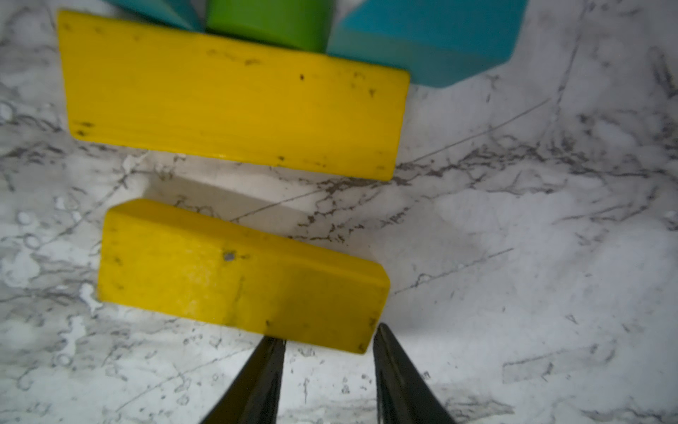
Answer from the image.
Tip to tip, the yellow bar at (x=166, y=89) measures about nine centimetres.
